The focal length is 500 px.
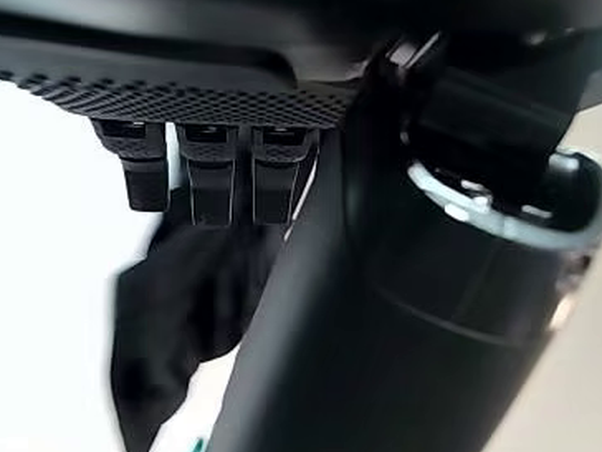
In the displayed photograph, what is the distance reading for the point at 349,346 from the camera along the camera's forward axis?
6.3 centimetres

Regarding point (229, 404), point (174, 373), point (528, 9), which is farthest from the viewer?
point (174, 373)

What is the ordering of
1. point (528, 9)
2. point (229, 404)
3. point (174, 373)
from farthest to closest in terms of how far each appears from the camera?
point (174, 373), point (229, 404), point (528, 9)

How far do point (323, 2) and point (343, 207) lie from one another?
23 millimetres

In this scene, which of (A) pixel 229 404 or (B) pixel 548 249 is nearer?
(B) pixel 548 249

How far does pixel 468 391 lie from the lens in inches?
2.52

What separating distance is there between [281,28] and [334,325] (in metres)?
0.036

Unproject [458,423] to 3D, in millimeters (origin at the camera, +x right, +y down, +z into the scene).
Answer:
(20, 25, 66)

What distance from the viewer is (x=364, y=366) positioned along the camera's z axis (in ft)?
0.209

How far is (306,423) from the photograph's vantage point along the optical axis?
6.9 cm

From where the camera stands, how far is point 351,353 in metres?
0.064

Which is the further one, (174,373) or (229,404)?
(174,373)

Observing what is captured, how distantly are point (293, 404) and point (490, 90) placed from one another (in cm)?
4.7

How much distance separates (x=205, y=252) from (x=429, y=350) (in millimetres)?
147

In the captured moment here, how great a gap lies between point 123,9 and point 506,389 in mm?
64

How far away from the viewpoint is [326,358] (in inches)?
2.56

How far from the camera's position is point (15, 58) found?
6.1cm

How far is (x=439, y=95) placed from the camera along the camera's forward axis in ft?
0.196

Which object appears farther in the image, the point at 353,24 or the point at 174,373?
the point at 174,373

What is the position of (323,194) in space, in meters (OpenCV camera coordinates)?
(0.003, -0.004, 0.067)

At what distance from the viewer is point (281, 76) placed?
2.54 inches

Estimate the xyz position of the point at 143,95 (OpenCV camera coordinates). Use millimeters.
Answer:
(-25, -20, 76)
